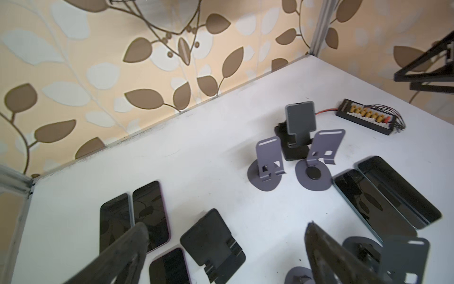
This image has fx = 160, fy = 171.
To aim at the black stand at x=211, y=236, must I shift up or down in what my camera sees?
down
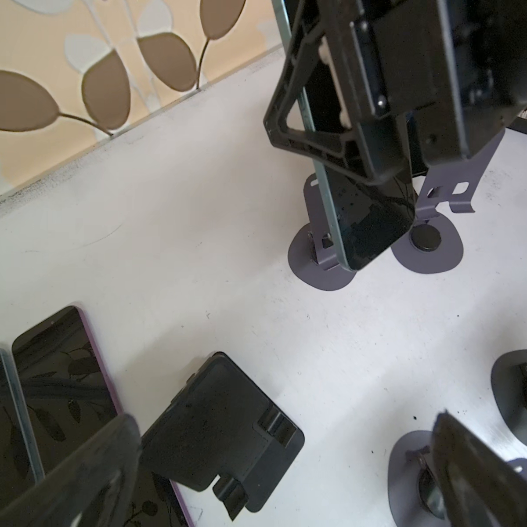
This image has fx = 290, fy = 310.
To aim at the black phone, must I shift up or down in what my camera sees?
up
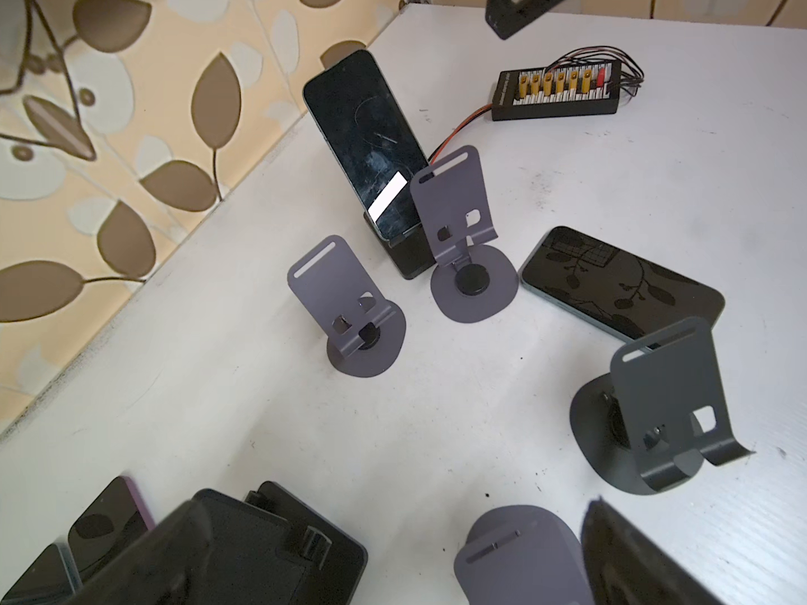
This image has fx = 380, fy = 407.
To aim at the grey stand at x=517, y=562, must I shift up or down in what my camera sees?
down
